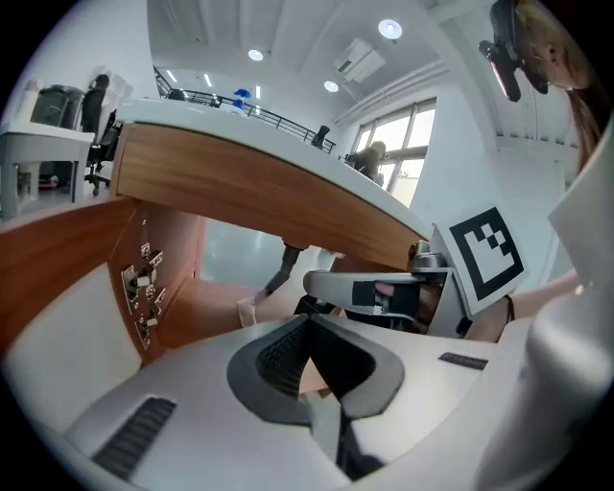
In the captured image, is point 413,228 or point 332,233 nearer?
point 332,233

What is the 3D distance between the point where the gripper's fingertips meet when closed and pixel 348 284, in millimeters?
33

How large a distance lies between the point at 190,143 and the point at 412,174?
3.868 meters

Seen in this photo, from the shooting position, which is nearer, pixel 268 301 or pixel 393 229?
pixel 393 229

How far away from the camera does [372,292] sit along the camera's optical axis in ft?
0.340

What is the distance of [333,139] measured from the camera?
5669mm

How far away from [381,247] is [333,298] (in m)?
0.124

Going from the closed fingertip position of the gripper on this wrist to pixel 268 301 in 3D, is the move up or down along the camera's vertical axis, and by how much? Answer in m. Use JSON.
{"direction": "down", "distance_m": 0.119}

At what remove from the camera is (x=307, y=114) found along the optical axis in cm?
496.8

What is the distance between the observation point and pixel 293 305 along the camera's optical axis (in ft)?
1.396

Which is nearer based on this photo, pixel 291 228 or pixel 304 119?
pixel 291 228

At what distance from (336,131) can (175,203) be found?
7.487 m

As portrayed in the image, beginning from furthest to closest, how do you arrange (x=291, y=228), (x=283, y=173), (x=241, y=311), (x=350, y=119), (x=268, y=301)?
(x=350, y=119)
(x=268, y=301)
(x=241, y=311)
(x=291, y=228)
(x=283, y=173)

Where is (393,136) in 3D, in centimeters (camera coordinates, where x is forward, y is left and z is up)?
(325.5, -245.3, 307.0)

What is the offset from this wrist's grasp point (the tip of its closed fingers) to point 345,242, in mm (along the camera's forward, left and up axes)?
(66, -38, 55)

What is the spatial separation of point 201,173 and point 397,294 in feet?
0.618

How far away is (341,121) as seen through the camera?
508.9cm

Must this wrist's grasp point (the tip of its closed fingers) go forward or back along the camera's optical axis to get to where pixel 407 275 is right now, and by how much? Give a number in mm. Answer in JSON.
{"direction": "back", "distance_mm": 19}

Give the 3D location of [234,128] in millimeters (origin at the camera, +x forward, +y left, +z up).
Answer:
(98, 64, 99)

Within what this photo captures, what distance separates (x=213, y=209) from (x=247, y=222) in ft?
0.113

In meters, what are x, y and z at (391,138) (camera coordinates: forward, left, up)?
(3.319, -2.416, 3.038)

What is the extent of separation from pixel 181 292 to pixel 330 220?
398 mm

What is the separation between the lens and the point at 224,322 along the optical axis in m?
0.280

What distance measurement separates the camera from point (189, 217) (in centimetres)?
29.3

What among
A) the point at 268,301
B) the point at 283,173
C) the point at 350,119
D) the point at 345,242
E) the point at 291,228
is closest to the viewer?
the point at 283,173

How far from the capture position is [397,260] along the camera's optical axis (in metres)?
0.228

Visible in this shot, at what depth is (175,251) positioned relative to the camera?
25.0 centimetres
